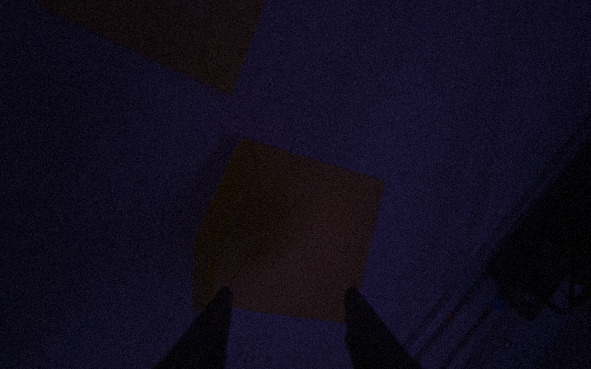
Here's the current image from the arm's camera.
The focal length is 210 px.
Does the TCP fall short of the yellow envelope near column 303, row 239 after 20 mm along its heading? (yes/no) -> yes
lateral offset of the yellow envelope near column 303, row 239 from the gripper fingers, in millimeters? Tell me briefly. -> Roughly 10 mm right.
